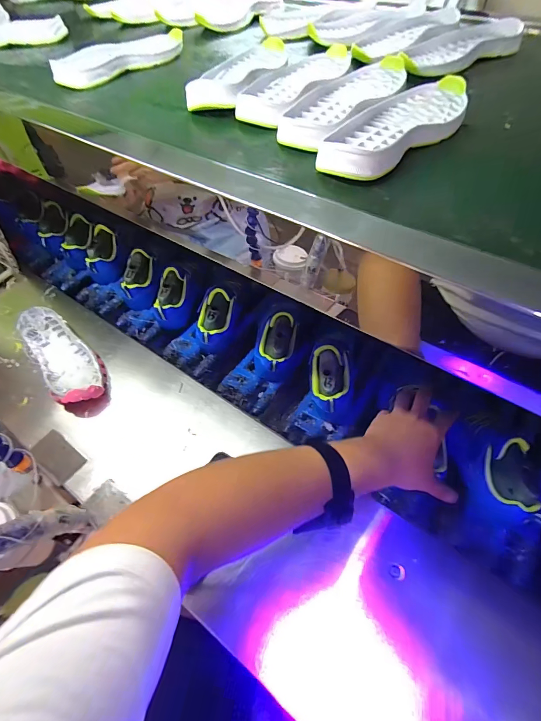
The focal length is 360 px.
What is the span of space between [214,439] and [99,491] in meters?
0.175

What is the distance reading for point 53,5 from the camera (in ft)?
3.087

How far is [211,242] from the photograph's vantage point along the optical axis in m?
1.141

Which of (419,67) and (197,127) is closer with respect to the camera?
(197,127)

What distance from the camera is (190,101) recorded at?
0.440 metres

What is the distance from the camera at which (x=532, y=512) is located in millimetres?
444

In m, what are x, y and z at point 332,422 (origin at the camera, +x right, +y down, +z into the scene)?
(0.102, 0.103, 0.592)

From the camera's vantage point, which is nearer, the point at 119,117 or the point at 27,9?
the point at 119,117

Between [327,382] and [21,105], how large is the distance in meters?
0.582

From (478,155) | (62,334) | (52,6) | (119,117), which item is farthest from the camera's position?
(52,6)

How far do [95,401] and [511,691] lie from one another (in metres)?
0.724

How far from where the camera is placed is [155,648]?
0.215 metres

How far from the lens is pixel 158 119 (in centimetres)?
44.8

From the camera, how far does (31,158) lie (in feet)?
3.467

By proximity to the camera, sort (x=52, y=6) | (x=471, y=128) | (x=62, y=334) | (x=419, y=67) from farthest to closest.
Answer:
(x=52, y=6)
(x=62, y=334)
(x=419, y=67)
(x=471, y=128)

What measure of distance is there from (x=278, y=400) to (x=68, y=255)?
62.5cm

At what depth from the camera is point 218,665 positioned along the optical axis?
426mm

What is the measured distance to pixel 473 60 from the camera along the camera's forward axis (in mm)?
513

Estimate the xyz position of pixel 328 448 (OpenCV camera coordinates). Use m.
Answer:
(0.061, 0.093, 0.376)

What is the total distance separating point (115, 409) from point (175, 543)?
1.310ft

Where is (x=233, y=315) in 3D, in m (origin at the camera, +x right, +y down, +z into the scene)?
(-0.075, -0.091, 0.724)

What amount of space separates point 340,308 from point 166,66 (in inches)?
20.12

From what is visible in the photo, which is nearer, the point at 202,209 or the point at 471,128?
the point at 471,128
